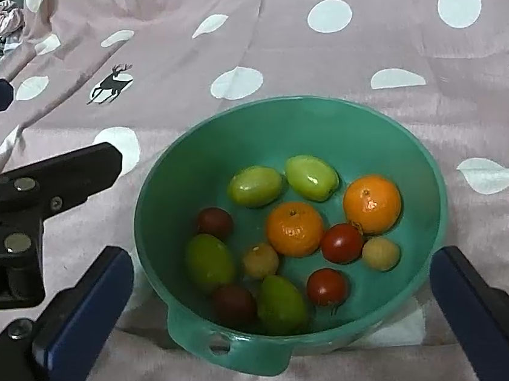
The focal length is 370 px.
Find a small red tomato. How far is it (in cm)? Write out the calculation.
Pixel: (342, 240)
Edges: (322, 237), (361, 248)
Apparent span = √((361 − 322)² + (248 − 237)²) = 41 px
True span ≈ 3.0 cm
Depth = focal length × true span ÷ apparent span = 370 × 3.0 ÷ 41 = 27.1 cm
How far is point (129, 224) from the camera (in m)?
0.308
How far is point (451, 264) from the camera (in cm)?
9.8
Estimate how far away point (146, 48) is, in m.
0.585
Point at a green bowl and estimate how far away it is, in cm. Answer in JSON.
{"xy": [352, 136], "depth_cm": 30.4}
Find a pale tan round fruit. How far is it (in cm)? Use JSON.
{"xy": [379, 251], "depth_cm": 25.5}
